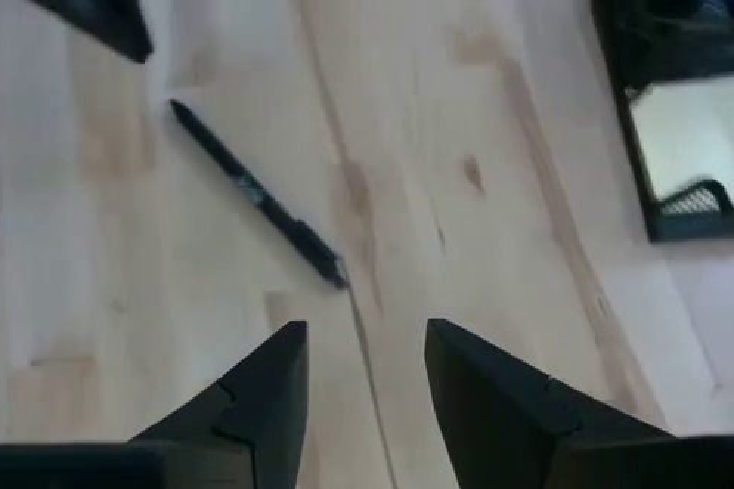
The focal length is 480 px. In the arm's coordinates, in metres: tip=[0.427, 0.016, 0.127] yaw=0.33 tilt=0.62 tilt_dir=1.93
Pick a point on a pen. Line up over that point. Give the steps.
Pen: pixel (256, 192)
Spot straight below the gripper: (357, 370)
Error right in the picture: about -0.054 m
Error up in the picture: about 0.093 m
Picture right, in the arm's axes = (cos(yaw), sin(yaw)) = (cos(0.33), sin(0.33)) = (0.946, 0.324)
Picture up, in the arm's axes = (-sin(yaw), cos(yaw)) = (-0.324, 0.946)
Move = error right * picture right + error up * picture up = -0.054 * (0.946, 0.324) + 0.093 * (-0.324, 0.946) = (-0.081, 0.070) m
Goal = tip + move = (0.427, 0.016) + (-0.081, 0.070) = (0.346, 0.086) m
Distance to move = sqrt((-0.081)^2 + 0.070^2) = 0.107 m
Lined up already (within 0.02 m)? 0.107 >= 0.02, so no
